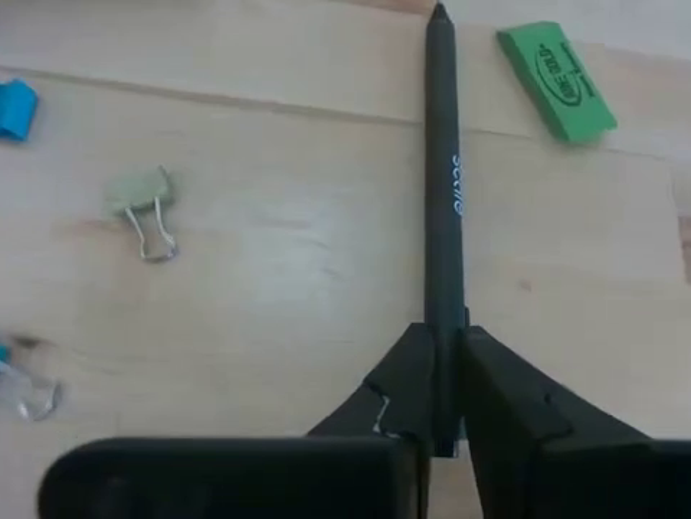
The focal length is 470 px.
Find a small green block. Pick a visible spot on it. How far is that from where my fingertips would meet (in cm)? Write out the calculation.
Where the fingertips would meet: pixel (447, 341), depth ≈ 10.9 cm
Small green block: pixel (556, 61), depth ≈ 15.5 cm
Forward = object depth - fingertip depth = 15.5 - 10.9 = 4.6 cm
Right of the fingertips ≈ 4.1 cm
Down from the fingertips ≈ -8.5 cm
Distance = √(forward² + right² + down²) = √(4.6² + 4.1² + (-8.5)²) = 10.5 cm
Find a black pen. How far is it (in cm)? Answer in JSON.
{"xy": [441, 172], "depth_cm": 13.4}
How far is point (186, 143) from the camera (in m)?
0.134
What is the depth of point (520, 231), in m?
0.139
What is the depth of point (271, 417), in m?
0.114
